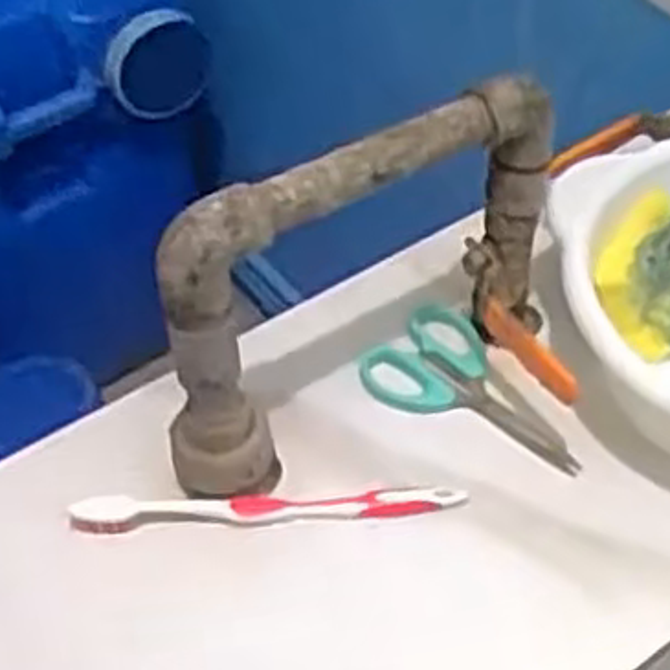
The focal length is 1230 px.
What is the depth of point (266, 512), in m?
0.566
